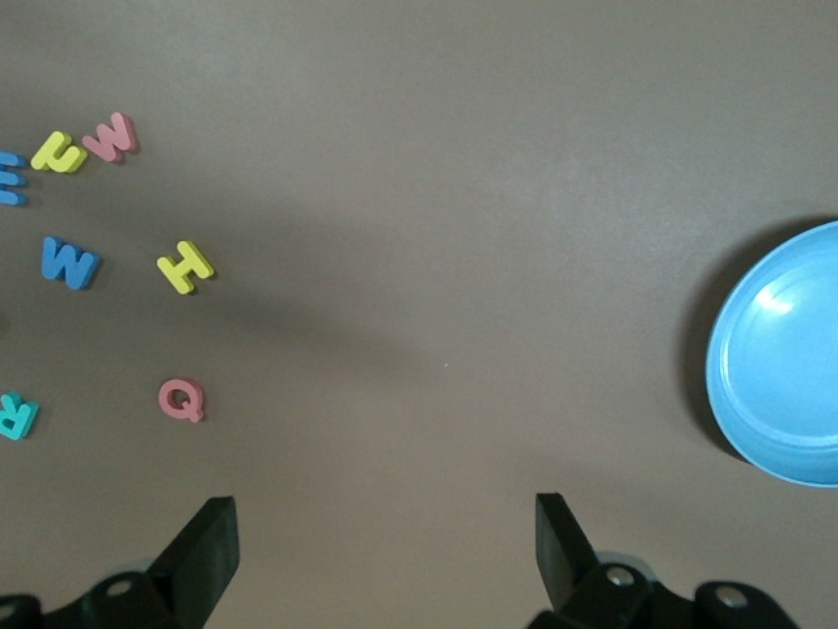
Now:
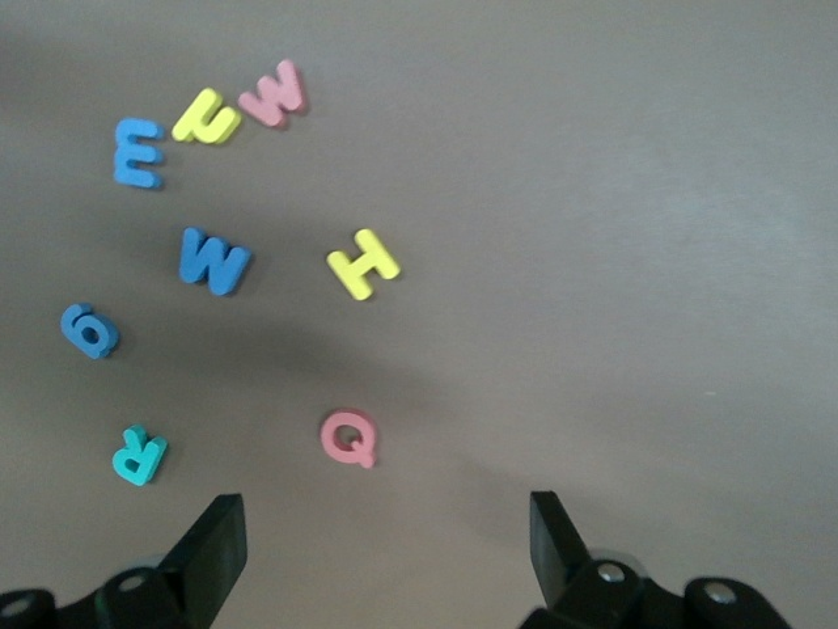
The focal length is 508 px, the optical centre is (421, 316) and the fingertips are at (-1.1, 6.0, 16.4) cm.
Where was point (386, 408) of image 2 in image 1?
[209, 376]
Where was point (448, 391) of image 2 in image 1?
[255, 363]
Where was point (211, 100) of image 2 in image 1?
[61, 139]
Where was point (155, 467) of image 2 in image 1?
[28, 425]
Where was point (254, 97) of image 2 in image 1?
[94, 139]
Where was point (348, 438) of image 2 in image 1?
[180, 399]
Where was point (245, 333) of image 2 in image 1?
[96, 318]
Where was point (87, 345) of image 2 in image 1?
out of view
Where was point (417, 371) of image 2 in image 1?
[230, 348]
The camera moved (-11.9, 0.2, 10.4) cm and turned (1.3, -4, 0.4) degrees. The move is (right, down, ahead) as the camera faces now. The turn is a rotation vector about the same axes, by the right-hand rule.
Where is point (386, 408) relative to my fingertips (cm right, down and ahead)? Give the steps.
In image 1: (209, 376)
Lens distortion: small
Corrected for the turn = (209, 376) rotated by (-1.3, 4, -0.4) degrees = (249, 387)
Parallax in x = 249 - 386 = -137 px
Pixels from centre = 249 - 421 = -172 px
Depth = (focal length · move right - pixels from centre · move ahead) / parallax = (508 · (-11.9) - (-172) · 10.4) / (-137) = (-6045.2 - (-1788.8)) / (-137) = -4256.4 / (-137) = 31.1 cm
Right of the camera = (x - centre x) · depth / focal length = (386 - 421) · 31.1 / 508 = -2.1 cm
Down from the camera = (y - centre y) · depth / focal length = (408 - 316) · 31.1 / 508 = 5.6 cm
Offset = (right, down, depth) - fingertips = (-2.1, 5.6, 31.1) - (-1.1, 6.0, 16.4) = (-1.0, -0.4, 14.7) cm
If I closed now, would that point be between the fingertips? no
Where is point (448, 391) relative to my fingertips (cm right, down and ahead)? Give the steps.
In image 1: (255, 363)
Lens distortion: small
Corrected for the turn = (255, 363) rotated by (-1.3, 4, -0.4) degrees = (293, 375)
Parallax in x = 293 - 448 = -155 px
Pixels from centre = 293 - 421 = -128 px
Depth = (focal length · move right - pixels from centre · move ahead) / parallax = (508 · (-11.9) - (-128) · 10.4) / (-155) = (-6045.2 - (-1331.2)) / (-155) = -4714 / (-155) = 30.4 cm
Right of the camera = (x - centre x) · depth / focal length = (448 - 421) · 30.4 / 508 = 1.6 cm
Down from the camera = (y - centre y) · depth / focal length = (391 - 316) · 30.4 / 508 = 4.5 cm
Offset = (right, down, depth) - fingertips = (1.6, 4.5, 30.4) - (-1.1, 6.0, 16.4) = (2.7, -1.5, 14.0) cm
If I closed now, would that point be between the fingertips? no
